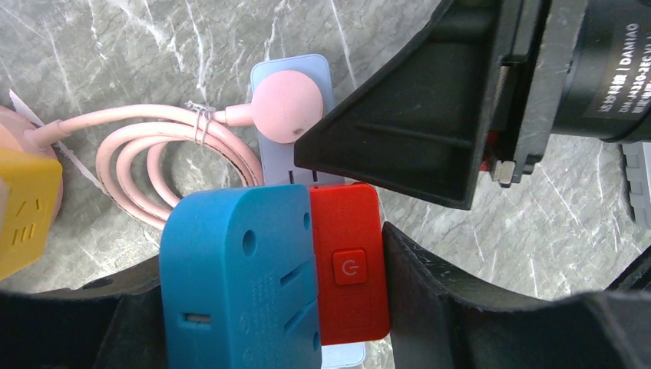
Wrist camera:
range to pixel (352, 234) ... 12.1 cm
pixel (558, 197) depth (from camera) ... 30.4 cm
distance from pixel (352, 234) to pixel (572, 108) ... 9.6 cm
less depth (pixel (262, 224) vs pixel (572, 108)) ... pixel (262, 224)
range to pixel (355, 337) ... 12.0 cm
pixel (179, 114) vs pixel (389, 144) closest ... pixel (389, 144)
